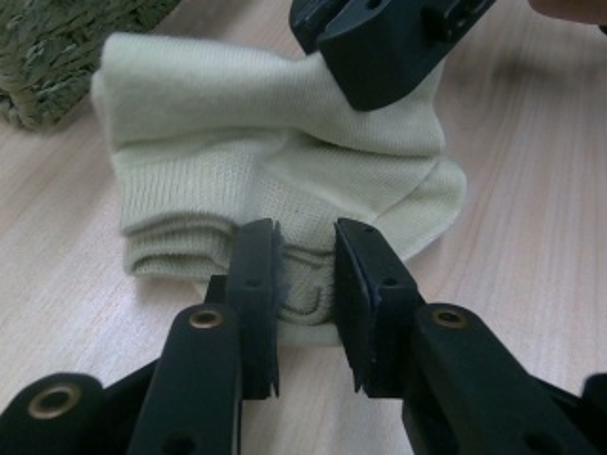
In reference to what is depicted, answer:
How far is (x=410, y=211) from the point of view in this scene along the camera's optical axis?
0.107 meters

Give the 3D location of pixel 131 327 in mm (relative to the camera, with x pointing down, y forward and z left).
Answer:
(26, 104, 45)

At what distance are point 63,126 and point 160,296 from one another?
6.8 cm

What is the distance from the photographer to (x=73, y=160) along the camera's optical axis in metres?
0.122

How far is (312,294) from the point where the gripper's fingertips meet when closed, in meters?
0.018

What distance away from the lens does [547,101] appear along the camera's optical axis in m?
0.191

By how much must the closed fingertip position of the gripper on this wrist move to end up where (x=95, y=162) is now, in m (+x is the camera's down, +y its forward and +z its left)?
(-0.027, 0.011, 0.065)

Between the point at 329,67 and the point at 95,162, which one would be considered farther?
the point at 95,162

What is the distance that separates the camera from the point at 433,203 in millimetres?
108

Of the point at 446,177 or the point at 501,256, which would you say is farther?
the point at 501,256

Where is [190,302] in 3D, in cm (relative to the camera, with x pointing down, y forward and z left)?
(2.0, 10.7, 3.0)

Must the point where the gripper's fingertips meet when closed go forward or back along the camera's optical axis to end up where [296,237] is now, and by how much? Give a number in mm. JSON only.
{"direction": "back", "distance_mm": 17}

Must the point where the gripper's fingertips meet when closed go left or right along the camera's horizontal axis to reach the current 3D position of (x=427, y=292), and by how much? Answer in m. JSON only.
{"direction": "right", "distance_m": 0.038}

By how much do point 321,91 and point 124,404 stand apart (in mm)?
70

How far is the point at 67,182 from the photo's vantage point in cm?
11.8

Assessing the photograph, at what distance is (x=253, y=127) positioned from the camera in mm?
91

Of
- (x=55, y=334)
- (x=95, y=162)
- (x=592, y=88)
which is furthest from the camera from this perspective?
(x=592, y=88)

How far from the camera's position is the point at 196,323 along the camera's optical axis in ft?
0.209

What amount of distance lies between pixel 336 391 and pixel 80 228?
3.34 inches

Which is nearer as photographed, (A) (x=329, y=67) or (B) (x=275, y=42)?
(A) (x=329, y=67)

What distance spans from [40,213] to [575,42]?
0.836ft

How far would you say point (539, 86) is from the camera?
19.5 centimetres

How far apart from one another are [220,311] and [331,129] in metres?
0.046

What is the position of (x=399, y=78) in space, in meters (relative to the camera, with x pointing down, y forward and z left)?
(-0.030, 0.084, -0.019)

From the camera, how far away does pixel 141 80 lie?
7.3 cm

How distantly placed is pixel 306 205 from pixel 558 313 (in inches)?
3.83

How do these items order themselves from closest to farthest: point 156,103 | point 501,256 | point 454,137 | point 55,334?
point 156,103, point 55,334, point 501,256, point 454,137
